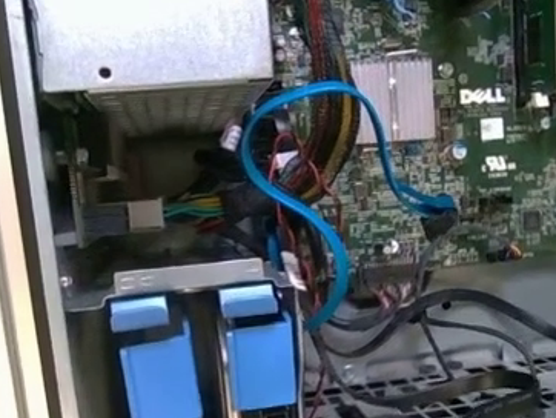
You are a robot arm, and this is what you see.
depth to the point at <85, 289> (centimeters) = 18
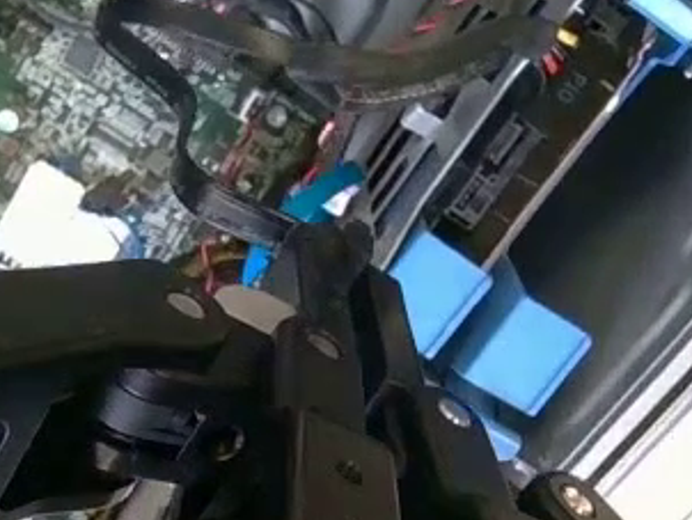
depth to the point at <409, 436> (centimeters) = 12
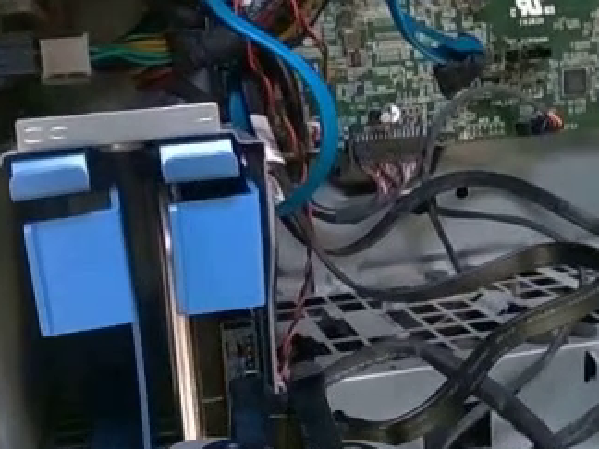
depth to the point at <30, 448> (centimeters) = 22
